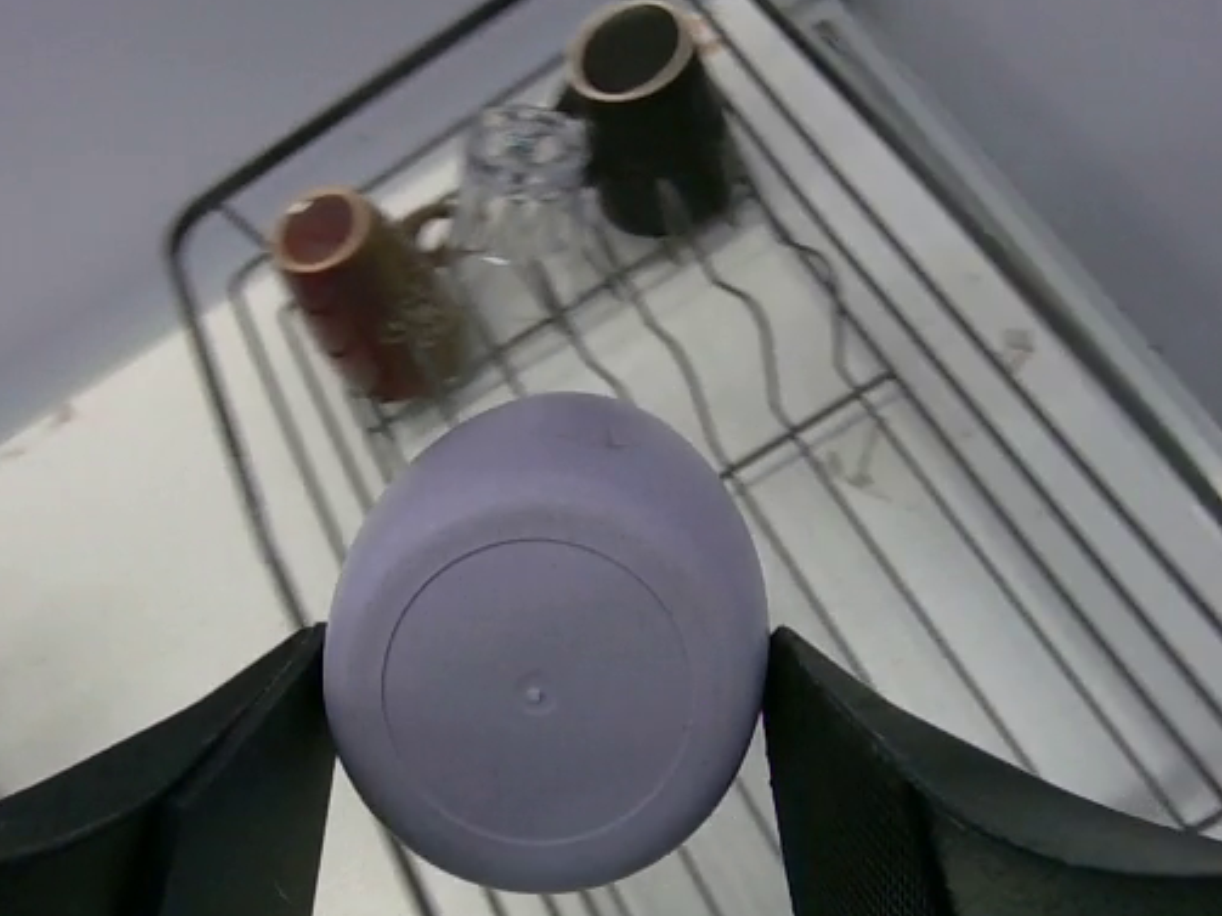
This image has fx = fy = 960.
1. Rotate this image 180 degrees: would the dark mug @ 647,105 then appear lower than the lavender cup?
yes
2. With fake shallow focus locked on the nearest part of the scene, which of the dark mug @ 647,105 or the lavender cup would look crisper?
the lavender cup
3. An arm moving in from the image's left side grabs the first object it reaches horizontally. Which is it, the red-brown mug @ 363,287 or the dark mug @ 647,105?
the red-brown mug
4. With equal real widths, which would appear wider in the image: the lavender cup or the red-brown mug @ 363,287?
the lavender cup
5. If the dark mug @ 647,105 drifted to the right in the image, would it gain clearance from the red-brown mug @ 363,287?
yes
